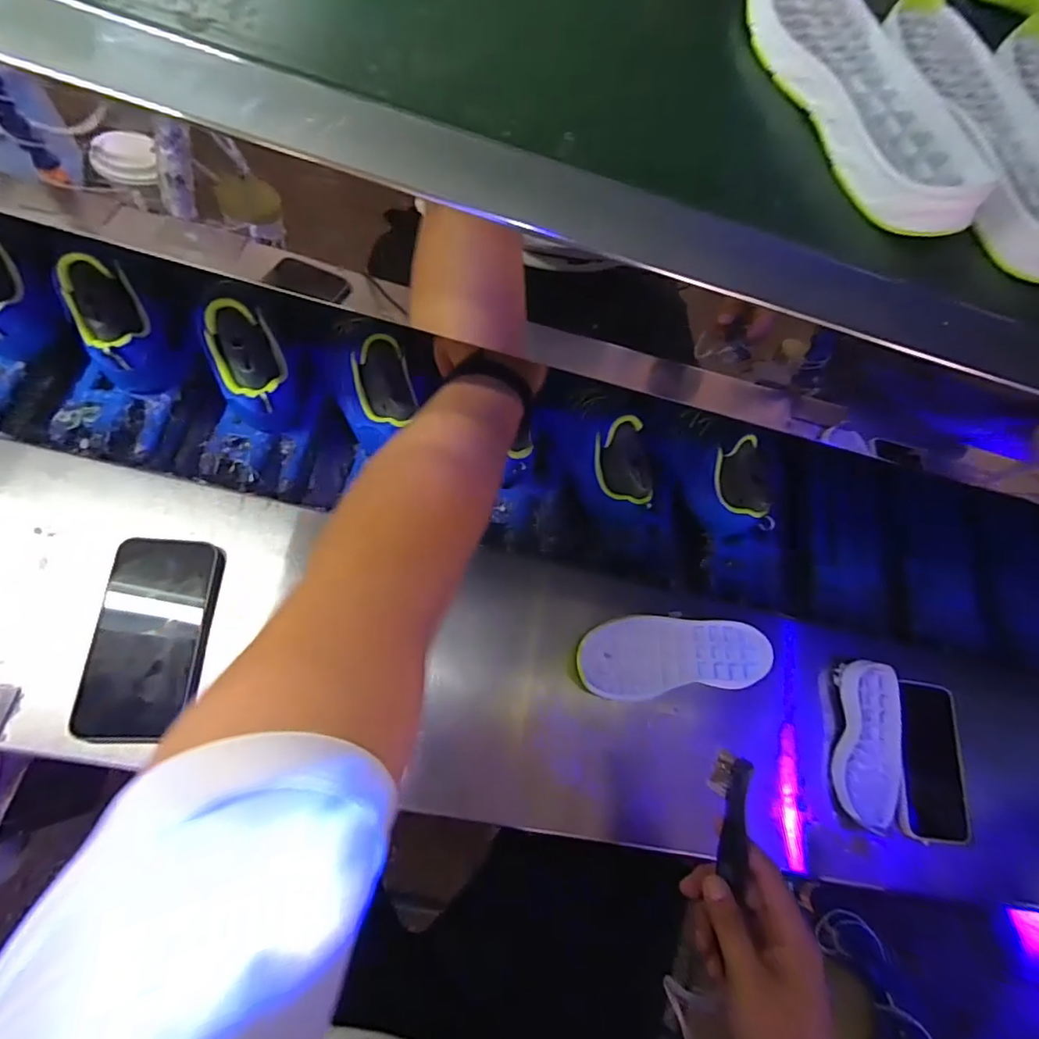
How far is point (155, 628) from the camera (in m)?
0.43
